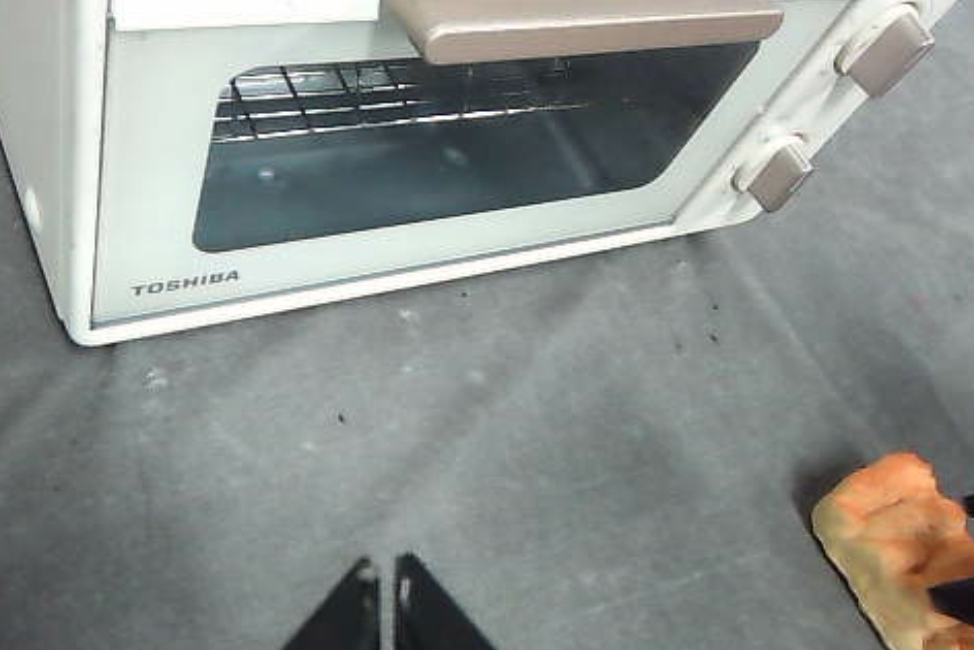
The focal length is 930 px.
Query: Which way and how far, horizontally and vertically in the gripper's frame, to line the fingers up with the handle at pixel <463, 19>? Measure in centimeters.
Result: In the gripper's own frame, pointing the fingers straight at the handle at pixel <463, 19> calls for a shift of 2.0 centimeters right and 6.9 centimeters up.
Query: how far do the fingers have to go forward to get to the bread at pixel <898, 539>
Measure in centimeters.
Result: The bread at pixel <898, 539> is 24.0 centimeters ahead.
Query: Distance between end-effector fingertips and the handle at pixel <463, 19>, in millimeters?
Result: The fingertips are 168 millimeters from the handle at pixel <463, 19>.
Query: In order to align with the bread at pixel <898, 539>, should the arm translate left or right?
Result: I'm going with right.
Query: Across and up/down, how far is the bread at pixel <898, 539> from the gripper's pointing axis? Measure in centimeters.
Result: To center the bread at pixel <898, 539> on the tool axis, the gripper moves 22.1 centimeters right and 14.4 centimeters down.
